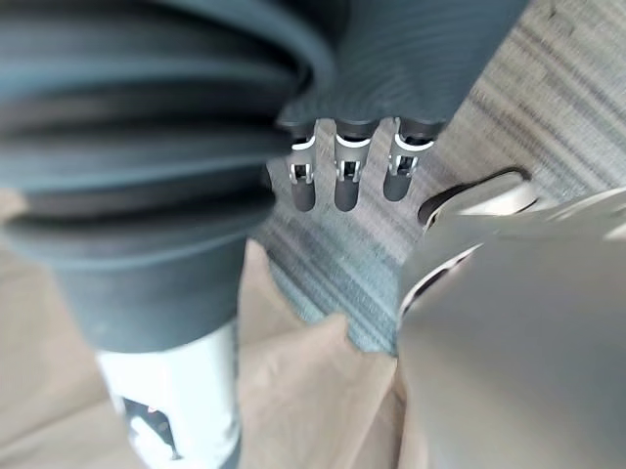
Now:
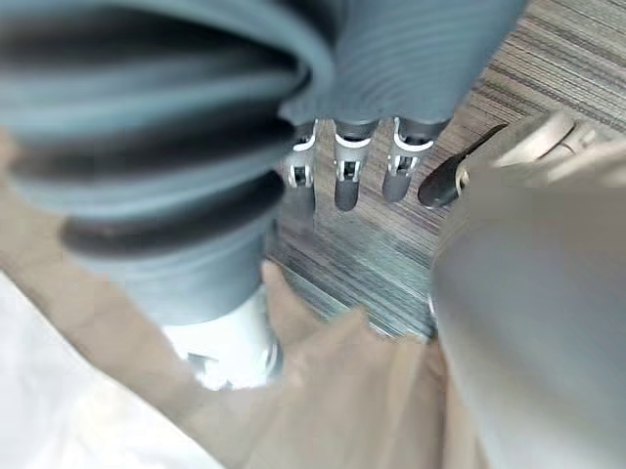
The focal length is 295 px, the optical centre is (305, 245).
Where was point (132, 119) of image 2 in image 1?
moved
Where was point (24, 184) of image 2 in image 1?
moved
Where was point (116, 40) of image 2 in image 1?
on the gripper
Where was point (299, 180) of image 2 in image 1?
on the gripper
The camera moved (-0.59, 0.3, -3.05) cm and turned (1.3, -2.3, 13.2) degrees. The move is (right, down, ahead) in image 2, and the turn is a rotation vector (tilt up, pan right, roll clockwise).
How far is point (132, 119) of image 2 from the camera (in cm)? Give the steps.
Match in image 1: it moved, so can't triangulate
Depth by eye ≈ 4.5 cm
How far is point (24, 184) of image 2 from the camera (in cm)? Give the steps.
Match in image 1: it moved, so can't triangulate
Depth by eye ≈ 4.8 cm
